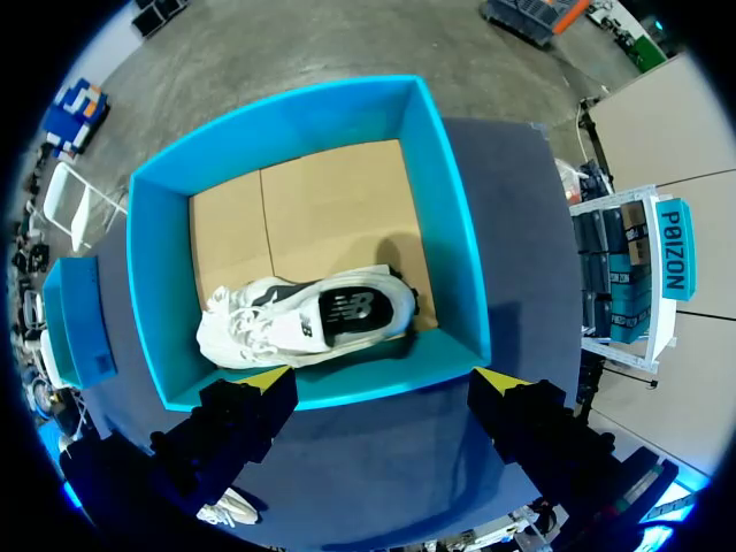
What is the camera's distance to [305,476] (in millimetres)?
329

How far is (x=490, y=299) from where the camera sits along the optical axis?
34.6 cm

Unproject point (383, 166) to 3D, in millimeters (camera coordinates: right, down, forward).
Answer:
(-1, -167, 318)

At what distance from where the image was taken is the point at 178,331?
0.237 metres

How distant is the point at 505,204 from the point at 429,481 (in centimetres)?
52.7

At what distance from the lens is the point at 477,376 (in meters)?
0.096

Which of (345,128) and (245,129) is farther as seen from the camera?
(345,128)

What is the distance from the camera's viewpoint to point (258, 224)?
306 mm

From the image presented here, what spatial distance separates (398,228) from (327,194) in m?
0.110

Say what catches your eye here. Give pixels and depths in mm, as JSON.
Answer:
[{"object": "shoebox", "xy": [453, 242], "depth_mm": 224}, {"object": "boxed shoe", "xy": [309, 316], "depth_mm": 215}]

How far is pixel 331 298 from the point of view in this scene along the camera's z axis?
0.265 m

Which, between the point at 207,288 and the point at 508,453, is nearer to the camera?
the point at 508,453

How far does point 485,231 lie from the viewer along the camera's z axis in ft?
1.120

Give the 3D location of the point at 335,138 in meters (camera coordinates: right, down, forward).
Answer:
(-0.066, -0.196, 0.283)

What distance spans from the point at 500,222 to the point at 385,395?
0.999ft

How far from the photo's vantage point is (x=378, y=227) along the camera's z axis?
32.3cm

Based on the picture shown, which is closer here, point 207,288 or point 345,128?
point 345,128

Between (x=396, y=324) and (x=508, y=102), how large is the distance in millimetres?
1692
